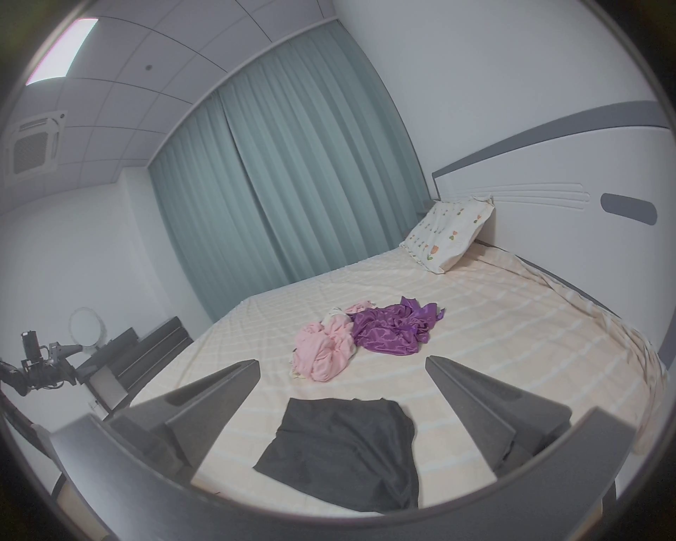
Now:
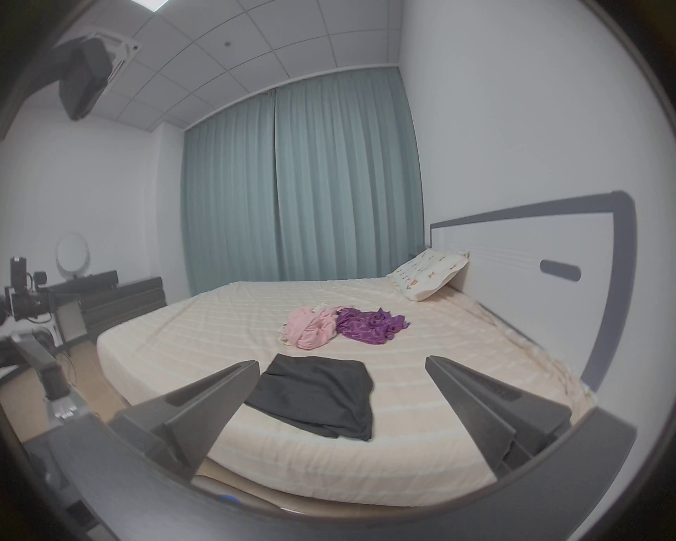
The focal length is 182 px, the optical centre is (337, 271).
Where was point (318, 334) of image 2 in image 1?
[332, 359]
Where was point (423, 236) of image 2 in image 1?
[426, 188]
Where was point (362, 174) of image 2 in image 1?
[338, 142]
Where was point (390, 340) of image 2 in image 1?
[426, 343]
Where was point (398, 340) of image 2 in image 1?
[435, 340]
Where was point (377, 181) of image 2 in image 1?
[357, 143]
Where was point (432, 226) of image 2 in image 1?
[435, 175]
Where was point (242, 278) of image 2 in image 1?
[252, 291]
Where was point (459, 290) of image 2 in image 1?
[491, 244]
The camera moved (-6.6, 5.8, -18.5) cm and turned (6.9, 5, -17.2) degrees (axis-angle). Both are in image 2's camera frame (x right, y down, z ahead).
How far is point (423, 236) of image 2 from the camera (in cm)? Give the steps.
Match in image 1: (426, 188)
Lens distortion: too large to triangulate
Depth ≈ 181.3 cm
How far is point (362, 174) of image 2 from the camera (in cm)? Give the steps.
Match in image 1: (338, 142)
Lens distortion: too large to triangulate
Depth ≈ 176.4 cm
